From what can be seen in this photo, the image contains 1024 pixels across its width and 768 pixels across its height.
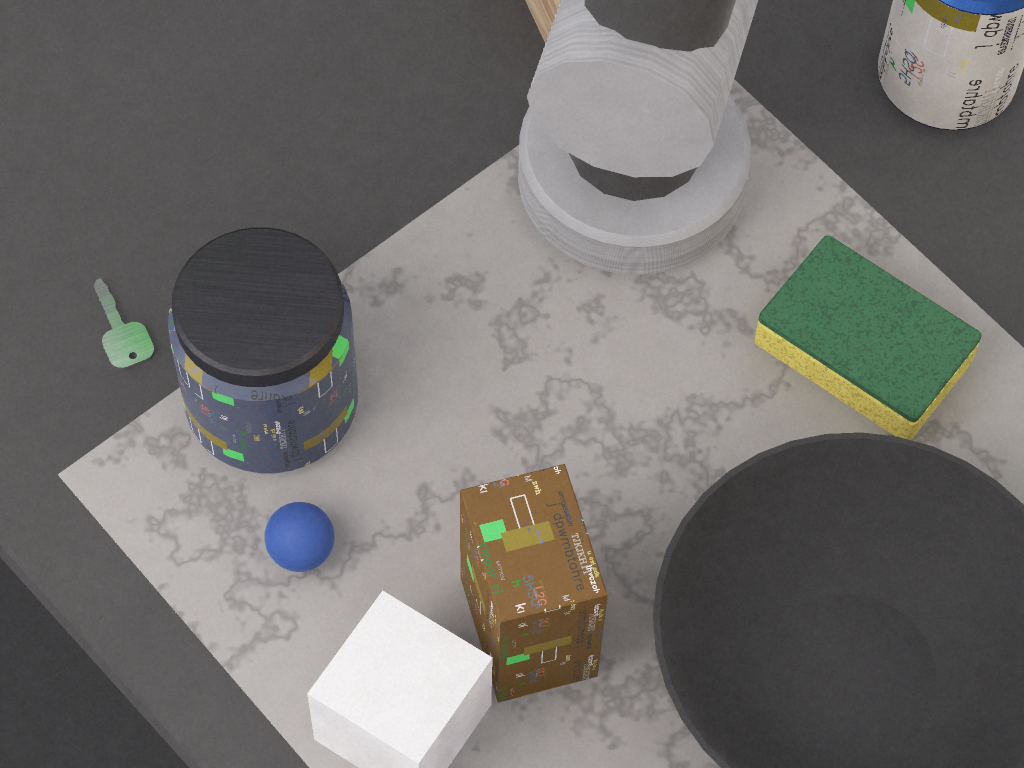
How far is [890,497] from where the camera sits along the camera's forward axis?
1188 mm

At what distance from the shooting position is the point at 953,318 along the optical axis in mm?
1240

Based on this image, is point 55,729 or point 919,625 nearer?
point 919,625

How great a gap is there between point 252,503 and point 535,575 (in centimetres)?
18.4

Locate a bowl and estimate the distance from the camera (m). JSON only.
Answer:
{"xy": [848, 610], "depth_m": 1.194}

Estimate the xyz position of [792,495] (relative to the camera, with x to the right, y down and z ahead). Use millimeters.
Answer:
(132, 52, 1186)

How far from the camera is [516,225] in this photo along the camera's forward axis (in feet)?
4.25

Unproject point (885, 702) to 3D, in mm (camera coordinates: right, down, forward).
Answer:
(173, 148, 1172)

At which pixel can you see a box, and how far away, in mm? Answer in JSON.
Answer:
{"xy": [532, 582], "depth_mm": 1095}

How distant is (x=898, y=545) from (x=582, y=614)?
0.18 meters

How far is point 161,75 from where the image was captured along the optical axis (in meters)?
1.33

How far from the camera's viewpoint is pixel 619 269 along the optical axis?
127.4 cm

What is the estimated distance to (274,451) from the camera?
1200 millimetres

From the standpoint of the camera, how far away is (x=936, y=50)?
4.159 feet

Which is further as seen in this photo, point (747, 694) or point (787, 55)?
point (787, 55)

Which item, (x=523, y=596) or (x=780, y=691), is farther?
(x=780, y=691)

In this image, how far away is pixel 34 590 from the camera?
3.987ft

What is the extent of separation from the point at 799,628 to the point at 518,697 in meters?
0.14

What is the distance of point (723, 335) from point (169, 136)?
308 mm
